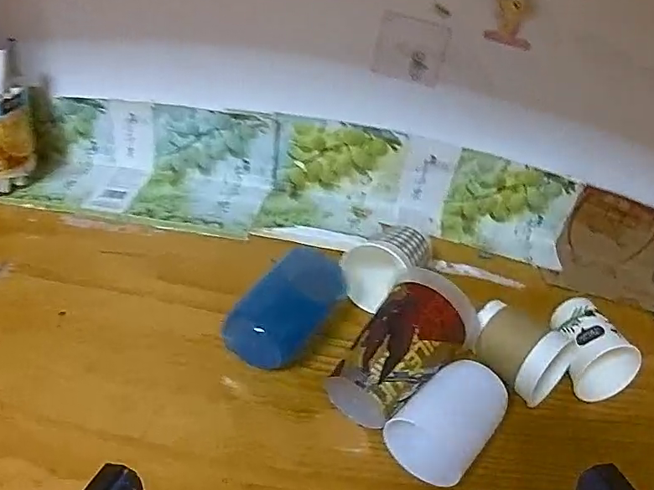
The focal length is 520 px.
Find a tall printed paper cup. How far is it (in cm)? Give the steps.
Position in the image: (425, 322)
Edge pixels: (342, 412), (459, 289)
Size in the image = sqrt((459 - 342)**2 + (412 - 289)**2) = 170 px
Physical size ~ 13.4 cm
Depth = focal length * physical size / size in the image = 520 * 13.4 / 170 = 41.0 cm
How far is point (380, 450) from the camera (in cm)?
39.1
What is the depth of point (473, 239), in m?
0.62
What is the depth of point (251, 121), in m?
0.55
